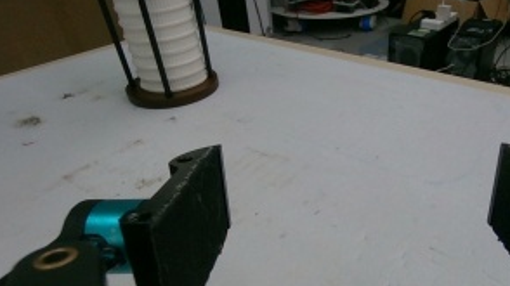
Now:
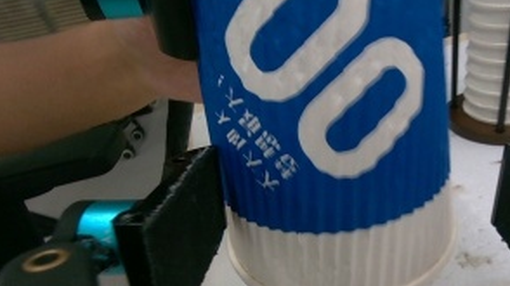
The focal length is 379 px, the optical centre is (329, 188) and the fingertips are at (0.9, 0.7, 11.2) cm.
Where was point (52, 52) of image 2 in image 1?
out of view
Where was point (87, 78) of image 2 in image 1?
out of view
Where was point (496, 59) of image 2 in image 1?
[144, 39]
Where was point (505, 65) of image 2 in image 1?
[151, 42]
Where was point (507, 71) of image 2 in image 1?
[155, 48]
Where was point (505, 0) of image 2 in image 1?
out of view
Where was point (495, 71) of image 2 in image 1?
[147, 49]
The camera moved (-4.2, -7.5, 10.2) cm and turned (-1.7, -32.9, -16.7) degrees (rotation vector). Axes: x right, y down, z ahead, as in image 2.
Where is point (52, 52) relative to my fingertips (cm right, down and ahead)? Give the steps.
Same point in image 1: out of view, so can't triangulate
Estimated depth: about 25.5 cm
Right of the camera: about -18.9 cm
Down from the camera: about -9.3 cm
From the fingertips = (right, down, depth) - fingertips = (-18.9, -9.3, 25.5) - (0.9, 0.7, 11.2) = (-19.8, -10.0, 14.3) cm
Between the fingers? no
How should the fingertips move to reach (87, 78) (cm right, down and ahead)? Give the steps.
Same point in image 1: out of view, so can't triangulate
Estimated depth: about 25.6 cm
Right of the camera: about -16.5 cm
Down from the camera: about -7.5 cm
From the fingertips = (right, down, depth) - fingertips = (-16.5, -7.5, 25.6) - (0.9, 0.7, 11.2) = (-17.4, -8.2, 14.4) cm
Between the fingers? no
